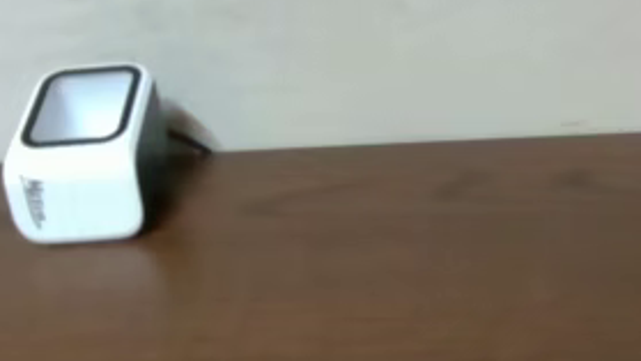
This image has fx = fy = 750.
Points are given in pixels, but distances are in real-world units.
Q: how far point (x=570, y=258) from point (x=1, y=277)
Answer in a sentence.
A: The direct distance between point (x=570, y=258) and point (x=1, y=277) works out to 0.354 m.
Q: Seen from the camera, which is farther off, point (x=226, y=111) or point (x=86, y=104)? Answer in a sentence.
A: Comparing point (x=86, y=104) and point (x=226, y=111), the more distant object is point (x=226, y=111).
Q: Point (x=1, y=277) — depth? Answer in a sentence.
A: Along the camera's viewing axis, point (x=1, y=277) is 0.491 m out.
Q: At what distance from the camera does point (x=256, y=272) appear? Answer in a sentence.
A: In camera coordinates, point (x=256, y=272) has a depth of 0.458 m.
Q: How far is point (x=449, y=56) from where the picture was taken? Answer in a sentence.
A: The z-distance from the camera to point (x=449, y=56) is 0.576 m.
